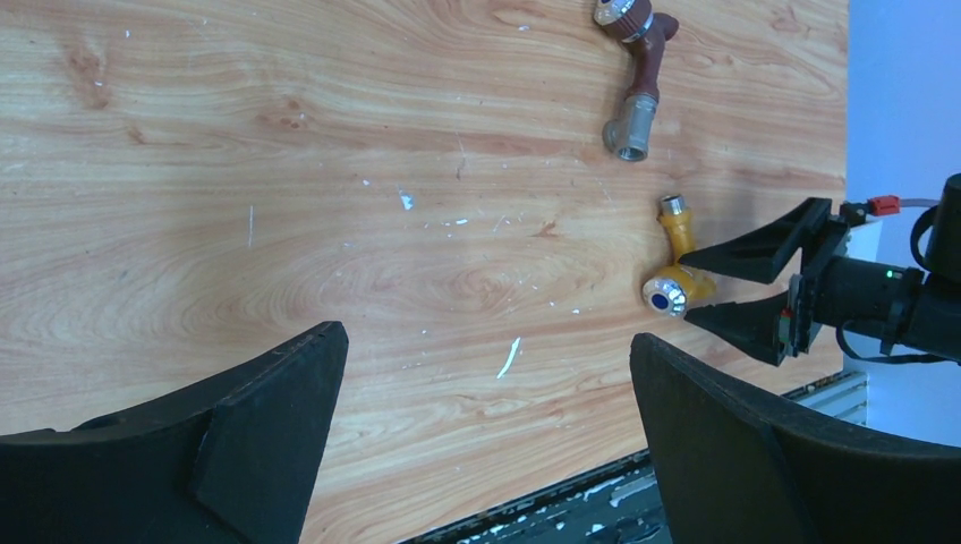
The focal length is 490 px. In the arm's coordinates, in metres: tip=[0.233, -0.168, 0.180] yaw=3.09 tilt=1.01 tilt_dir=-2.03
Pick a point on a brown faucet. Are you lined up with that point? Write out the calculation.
Brown faucet: at (638, 27)
Spot straight below the gripper: (337, 307)
Error right in the picture ≈ 0.215 m
Error up in the picture ≈ 0.218 m
Picture right, in the arm's axes = (cos(yaw), sin(yaw)) = (cos(3.09), sin(3.09)) = (-0.999, 0.052)
Picture up, in the arm's axes = (-sin(yaw), cos(yaw)) = (-0.052, -0.999)
Move = error right × picture right + error up × picture up = 0.215 × (-0.999, 0.052) + 0.218 × (-0.052, -0.999) = (-0.226, -0.207) m
Target = tip + move = (0.233, -0.168) + (-0.226, -0.207) = (0.007, -0.375) m
Length of the move = √((-0.226)² + (-0.207)²) = 0.306 m
Lined up (within 0.02 m)? 0.306 ≥ 0.02, so no
